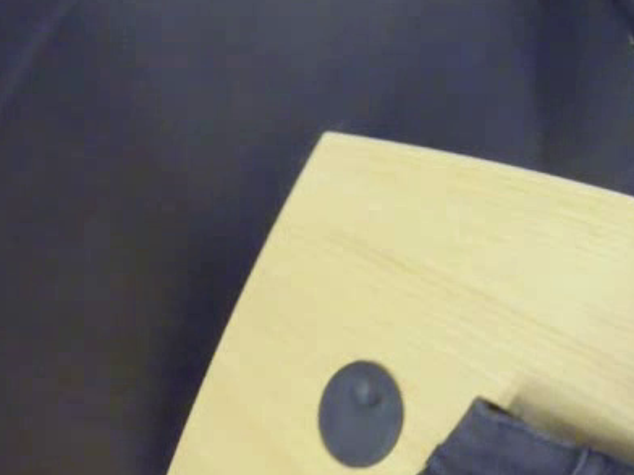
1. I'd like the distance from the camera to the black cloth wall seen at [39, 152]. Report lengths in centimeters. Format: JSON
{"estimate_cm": 28.5}
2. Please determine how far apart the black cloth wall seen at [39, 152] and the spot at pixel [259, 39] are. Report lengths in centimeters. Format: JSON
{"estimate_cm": 16.3}
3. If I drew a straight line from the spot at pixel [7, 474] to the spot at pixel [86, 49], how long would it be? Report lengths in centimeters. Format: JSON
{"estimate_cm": 33.7}
